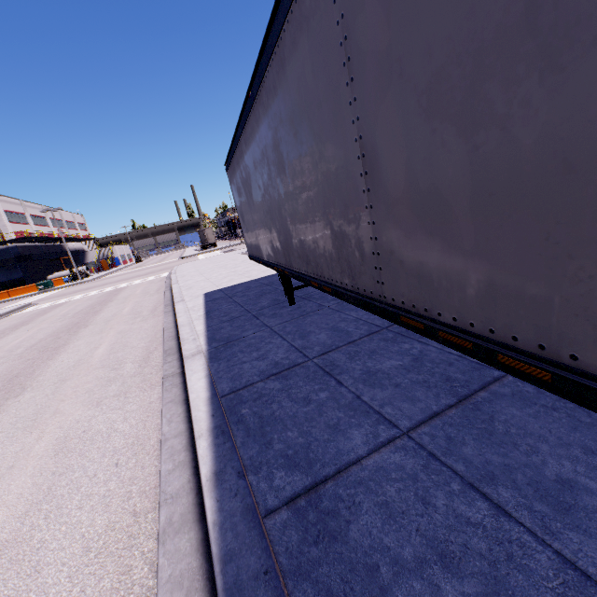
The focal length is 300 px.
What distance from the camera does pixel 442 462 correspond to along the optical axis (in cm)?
209

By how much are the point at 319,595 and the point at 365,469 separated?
2.63 ft

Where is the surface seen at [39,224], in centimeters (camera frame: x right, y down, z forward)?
(-4845, -1388, 5588)

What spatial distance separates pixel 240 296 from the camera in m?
8.80

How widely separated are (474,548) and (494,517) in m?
0.23

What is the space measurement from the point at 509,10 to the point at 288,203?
319 cm

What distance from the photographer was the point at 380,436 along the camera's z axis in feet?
8.03

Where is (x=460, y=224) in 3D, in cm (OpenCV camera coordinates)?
(83, -38, 152)

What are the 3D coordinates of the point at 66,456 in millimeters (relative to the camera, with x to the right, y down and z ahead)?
(-2783, 1898, 3584)

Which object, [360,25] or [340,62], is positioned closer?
[360,25]

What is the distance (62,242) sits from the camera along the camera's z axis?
204ft

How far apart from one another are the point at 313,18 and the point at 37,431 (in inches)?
235

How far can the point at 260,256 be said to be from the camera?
746 cm

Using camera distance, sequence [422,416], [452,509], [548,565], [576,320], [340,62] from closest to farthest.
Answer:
[576,320] < [548,565] < [452,509] < [340,62] < [422,416]

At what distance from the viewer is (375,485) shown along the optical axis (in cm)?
204

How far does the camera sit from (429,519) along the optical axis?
1754mm

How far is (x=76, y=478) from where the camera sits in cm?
318

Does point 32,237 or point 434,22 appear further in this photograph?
point 32,237

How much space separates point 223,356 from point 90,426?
1.98 m

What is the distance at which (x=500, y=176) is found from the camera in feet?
4.14

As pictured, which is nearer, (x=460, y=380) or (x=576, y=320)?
(x=576, y=320)

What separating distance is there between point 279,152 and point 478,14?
9.73 feet

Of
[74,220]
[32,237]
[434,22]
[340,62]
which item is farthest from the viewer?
[74,220]
